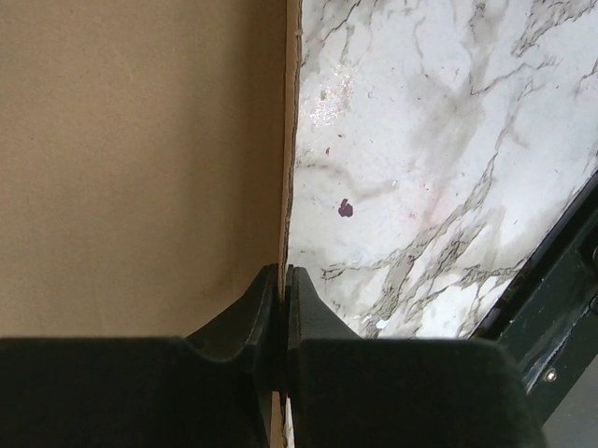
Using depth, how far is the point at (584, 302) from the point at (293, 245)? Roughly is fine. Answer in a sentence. A string stretched from the point at (584, 302) to the point at (293, 245) would measure 10 inches.
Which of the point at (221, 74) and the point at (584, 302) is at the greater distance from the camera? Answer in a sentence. Of the point at (221, 74) and the point at (584, 302), the more remote from the camera is the point at (584, 302).
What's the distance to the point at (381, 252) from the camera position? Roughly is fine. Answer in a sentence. The point at (381, 252) sits 8 inches from the camera.
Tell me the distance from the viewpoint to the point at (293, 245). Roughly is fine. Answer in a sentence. The estimated depth of the point at (293, 245) from the camera is 7 inches.
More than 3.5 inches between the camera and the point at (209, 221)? yep
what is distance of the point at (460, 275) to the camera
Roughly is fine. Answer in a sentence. The depth of the point at (460, 275) is 9 inches.
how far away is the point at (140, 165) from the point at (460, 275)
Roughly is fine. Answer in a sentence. The 3D distance between the point at (460, 275) and the point at (140, 165) comes to 7 inches.
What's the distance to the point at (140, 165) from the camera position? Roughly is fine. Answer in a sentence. In this image, the depth of the point at (140, 165) is roughly 5 inches.
